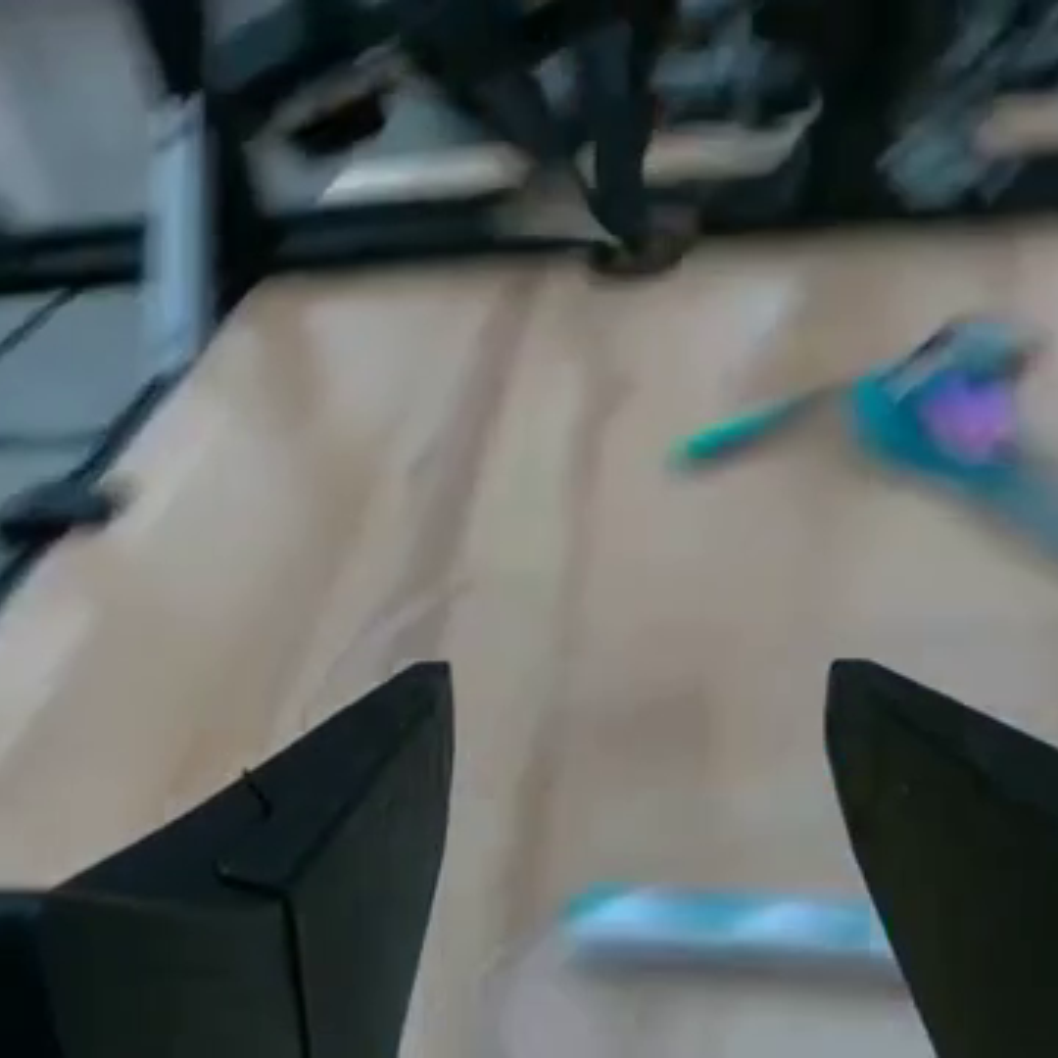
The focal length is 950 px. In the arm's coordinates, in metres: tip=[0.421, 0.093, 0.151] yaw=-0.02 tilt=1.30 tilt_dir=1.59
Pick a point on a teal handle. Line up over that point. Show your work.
Teal handle: at (733, 933)
Where the gripper would land: below the picture
Gap right in the picture ~ 0.011 m
Gap up in the picture ~ 0.049 m
Picture right, in the arm's axes = (cos(yaw), sin(yaw)) = (cos(-0.02), sin(-0.02)) = (1.000, -0.020)
Picture up, in the arm's axes = (-sin(yaw), cos(yaw)) = (0.020, 1.000)
Move = gap right * picture right + gap up * picture up = 0.011 * (1.000, -0.020) + 0.049 * (0.020, 1.000) = (0.012, 0.049) m
Target = tip + move = (0.421, 0.093) + (0.012, 0.049) = (0.433, 0.142) m
Distance to move = sqrt(0.012**2 + 0.049**2) = 0.050 m
Lined up before the move (within 0.02 m)? 0.050 >= 0.02, so no
